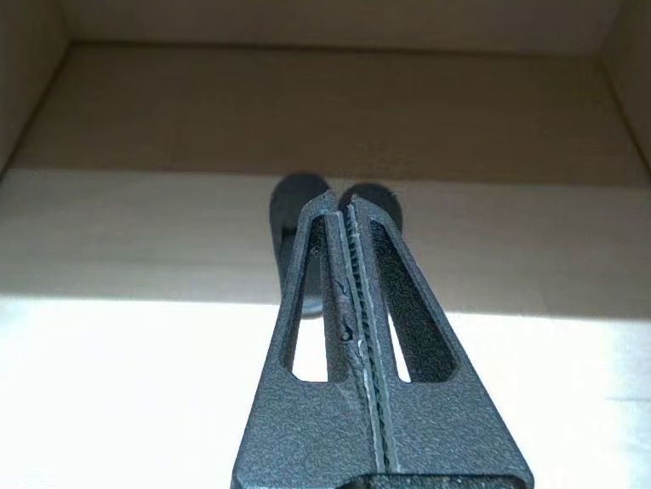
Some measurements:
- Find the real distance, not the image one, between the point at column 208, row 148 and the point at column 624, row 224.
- 0.738 m
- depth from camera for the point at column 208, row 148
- Approximately 1.006 m.
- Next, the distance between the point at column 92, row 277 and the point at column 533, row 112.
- Straight line: 0.870 m.
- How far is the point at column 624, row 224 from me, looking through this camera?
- Somewhere near 0.940 m.
